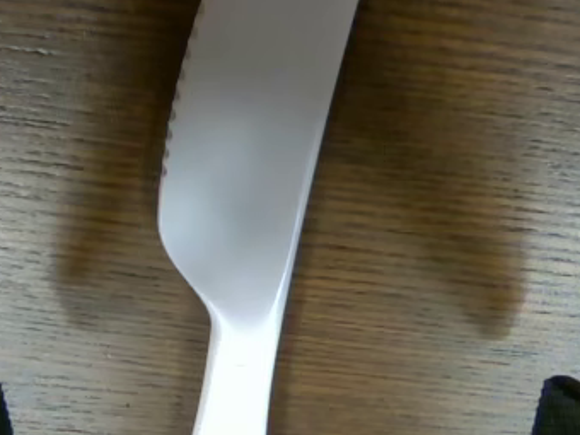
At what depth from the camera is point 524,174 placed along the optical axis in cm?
8.4

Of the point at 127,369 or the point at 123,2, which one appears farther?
the point at 127,369

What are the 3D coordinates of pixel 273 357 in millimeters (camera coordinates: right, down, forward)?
(-3, 26, 102)

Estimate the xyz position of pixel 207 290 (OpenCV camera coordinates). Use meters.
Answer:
(-0.014, 0.012, 0.093)

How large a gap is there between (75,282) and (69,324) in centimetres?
1.1

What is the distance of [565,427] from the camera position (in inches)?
3.44

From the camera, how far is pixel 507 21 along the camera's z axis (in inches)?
2.83

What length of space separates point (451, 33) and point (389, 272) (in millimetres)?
41

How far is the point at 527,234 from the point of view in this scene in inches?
3.57

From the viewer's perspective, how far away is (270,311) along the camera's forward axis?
3.74 inches

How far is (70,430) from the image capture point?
12.3cm

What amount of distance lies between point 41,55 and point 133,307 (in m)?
0.05

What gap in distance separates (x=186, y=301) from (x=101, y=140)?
0.110 feet

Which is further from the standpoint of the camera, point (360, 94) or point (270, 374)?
point (270, 374)

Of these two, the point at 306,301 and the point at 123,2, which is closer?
the point at 123,2

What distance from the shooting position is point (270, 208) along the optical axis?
86 mm

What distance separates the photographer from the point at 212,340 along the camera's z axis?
102 mm

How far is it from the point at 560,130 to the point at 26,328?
99 millimetres

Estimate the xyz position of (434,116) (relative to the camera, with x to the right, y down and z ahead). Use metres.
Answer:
(0.021, -0.014, 0.080)

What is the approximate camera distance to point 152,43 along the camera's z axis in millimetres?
75

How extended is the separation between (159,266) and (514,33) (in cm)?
6.6
